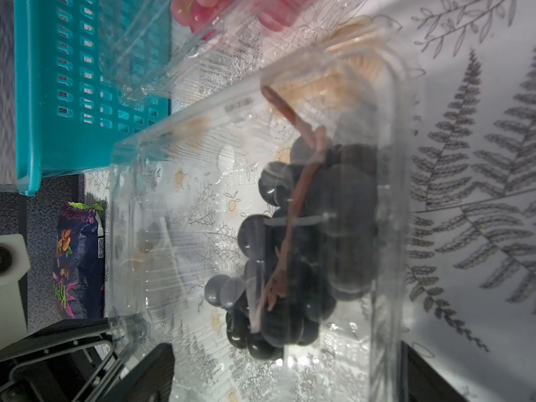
**Where's the container at (187, 172) relative to the claw, left or right?**
Left.

**How far must the jaws travel forward to reach the level of the container at (187, 172)? Don't use digits.**
Seventeen centimetres.

